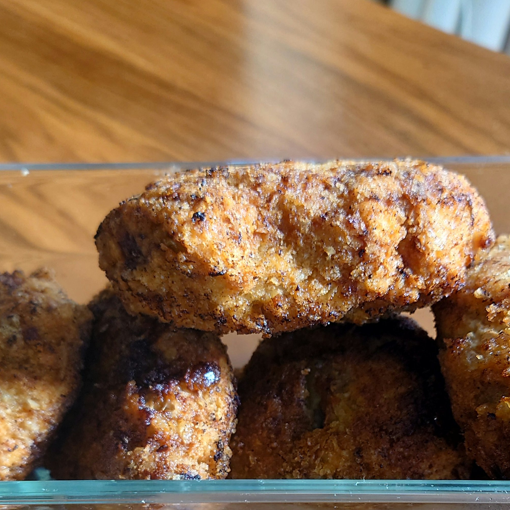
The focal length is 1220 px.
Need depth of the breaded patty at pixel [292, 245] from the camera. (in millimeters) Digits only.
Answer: 273
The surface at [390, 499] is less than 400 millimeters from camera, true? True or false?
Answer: true
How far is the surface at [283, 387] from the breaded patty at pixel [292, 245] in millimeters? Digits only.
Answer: 49
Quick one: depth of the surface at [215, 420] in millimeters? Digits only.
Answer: 293
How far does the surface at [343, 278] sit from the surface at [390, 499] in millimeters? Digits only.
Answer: 53
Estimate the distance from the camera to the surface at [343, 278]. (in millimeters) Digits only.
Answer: 273
